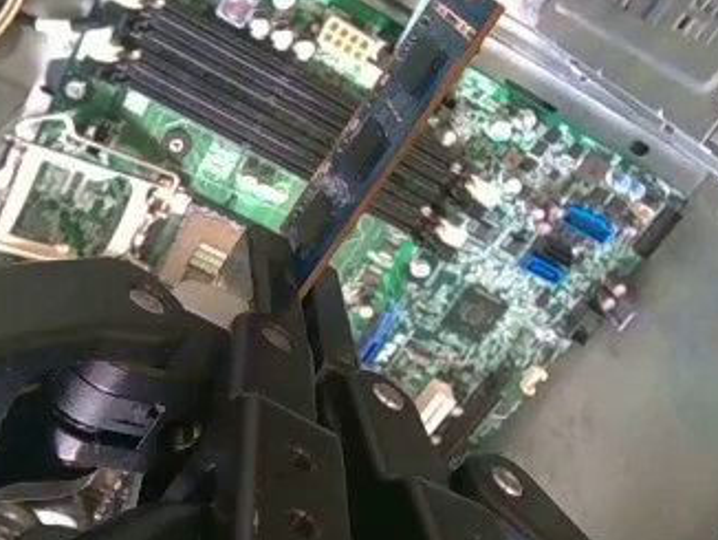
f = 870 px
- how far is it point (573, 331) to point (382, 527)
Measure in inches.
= 11.8
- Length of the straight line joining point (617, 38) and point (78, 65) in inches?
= 7.3
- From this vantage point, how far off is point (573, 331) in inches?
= 15.2
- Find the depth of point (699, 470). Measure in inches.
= 12.2
